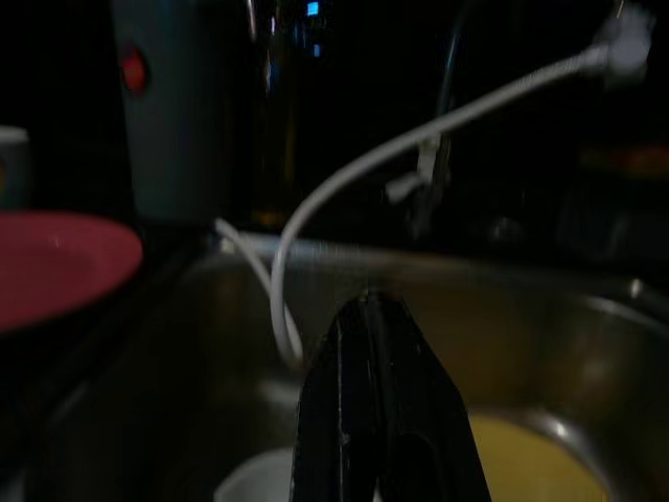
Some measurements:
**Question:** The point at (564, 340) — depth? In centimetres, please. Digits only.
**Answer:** 49.1

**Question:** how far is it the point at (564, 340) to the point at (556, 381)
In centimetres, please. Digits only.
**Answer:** 5.5

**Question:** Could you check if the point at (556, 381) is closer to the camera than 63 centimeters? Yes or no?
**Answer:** Yes.

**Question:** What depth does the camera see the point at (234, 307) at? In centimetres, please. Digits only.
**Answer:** 47.6

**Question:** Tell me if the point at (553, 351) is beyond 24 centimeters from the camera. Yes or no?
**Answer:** Yes.

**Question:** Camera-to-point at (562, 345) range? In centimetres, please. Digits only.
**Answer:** 49.3

